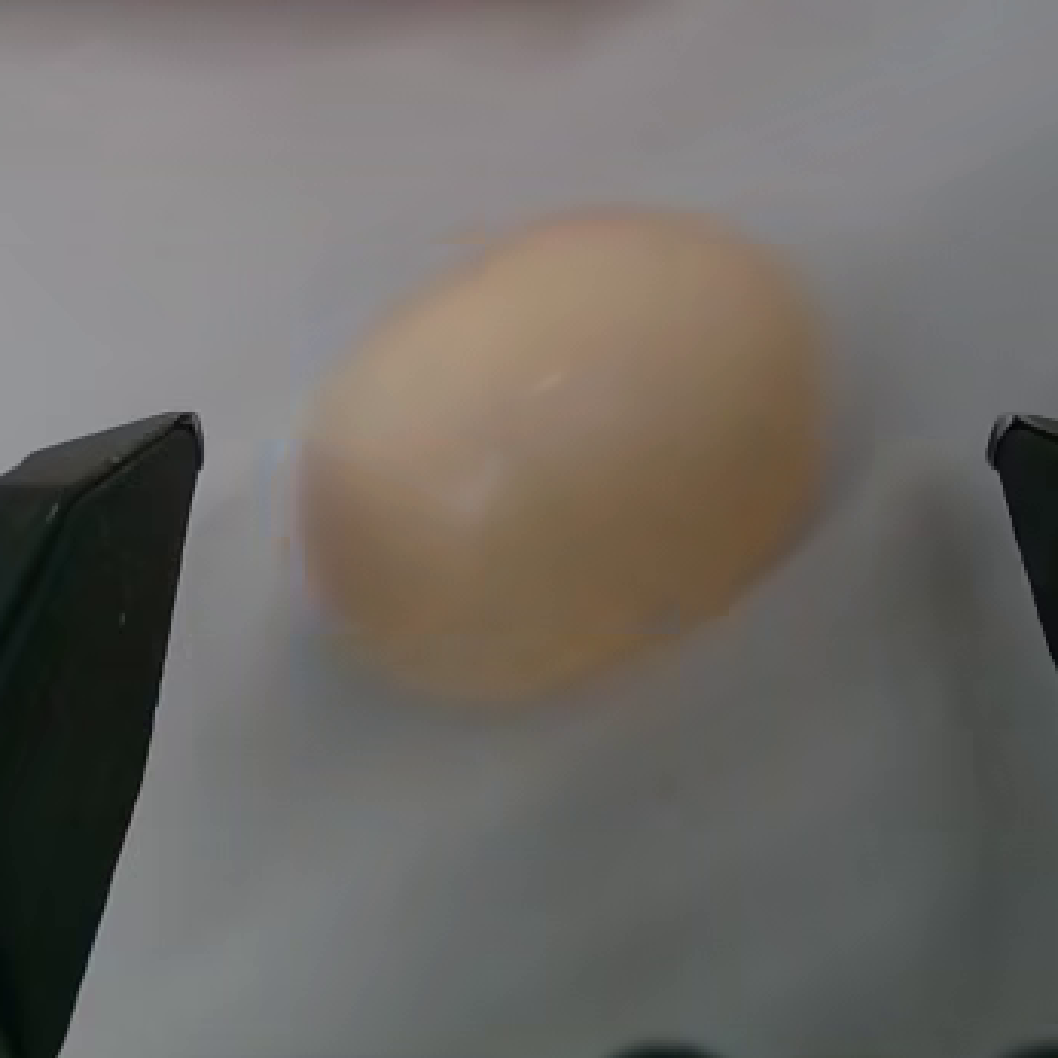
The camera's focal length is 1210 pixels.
So how far away from us is the egg @ <562, 458> in this picture?
9.1 cm
Does a 2 cm opening suffice to grasp the egg @ <562, 458> across its width? Yes or no?
no
